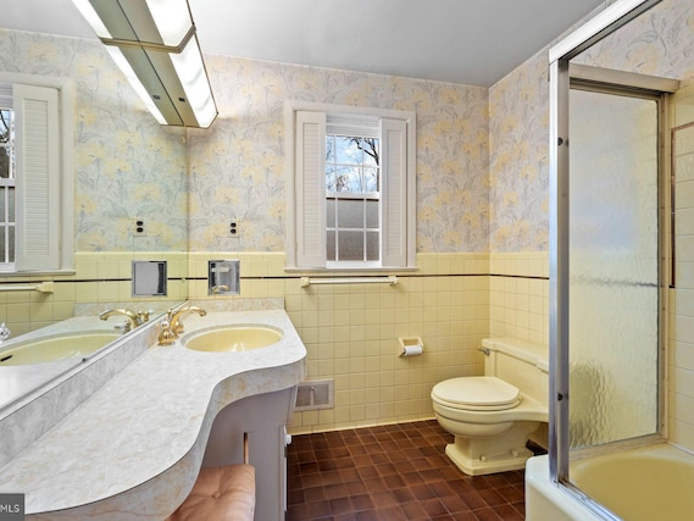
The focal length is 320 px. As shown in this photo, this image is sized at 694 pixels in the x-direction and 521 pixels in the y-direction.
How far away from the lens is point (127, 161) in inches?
47.9

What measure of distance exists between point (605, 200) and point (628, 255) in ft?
0.86

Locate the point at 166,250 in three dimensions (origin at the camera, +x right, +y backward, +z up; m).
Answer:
(-0.94, -1.60, 0.05)

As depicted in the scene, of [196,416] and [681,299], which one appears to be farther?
[681,299]

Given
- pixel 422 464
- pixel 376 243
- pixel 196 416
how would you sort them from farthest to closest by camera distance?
pixel 376 243, pixel 422 464, pixel 196 416

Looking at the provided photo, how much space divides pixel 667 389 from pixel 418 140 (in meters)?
1.86

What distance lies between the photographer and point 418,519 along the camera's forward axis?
1.45 metres

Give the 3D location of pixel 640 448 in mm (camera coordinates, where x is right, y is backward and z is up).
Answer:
(1143, -1312, -735)

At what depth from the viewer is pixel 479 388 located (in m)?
1.88

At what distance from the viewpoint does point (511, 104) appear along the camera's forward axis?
2267mm

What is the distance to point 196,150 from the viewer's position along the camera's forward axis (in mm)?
1957

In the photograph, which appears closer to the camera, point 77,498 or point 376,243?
point 77,498

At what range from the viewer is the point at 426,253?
2.35m

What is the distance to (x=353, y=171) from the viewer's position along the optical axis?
92.6 inches

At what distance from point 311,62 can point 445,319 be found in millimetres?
1990

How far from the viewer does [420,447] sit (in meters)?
2.00

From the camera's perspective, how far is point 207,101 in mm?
1641

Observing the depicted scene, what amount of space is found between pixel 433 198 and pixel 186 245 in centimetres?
172

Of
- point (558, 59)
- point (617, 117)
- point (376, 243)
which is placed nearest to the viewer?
point (558, 59)

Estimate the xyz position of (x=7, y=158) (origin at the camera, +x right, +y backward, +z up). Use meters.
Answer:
(-0.74, -0.65, 0.22)

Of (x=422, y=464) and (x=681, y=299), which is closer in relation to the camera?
(x=681, y=299)

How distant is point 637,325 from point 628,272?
0.22 meters

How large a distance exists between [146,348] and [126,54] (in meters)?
1.09
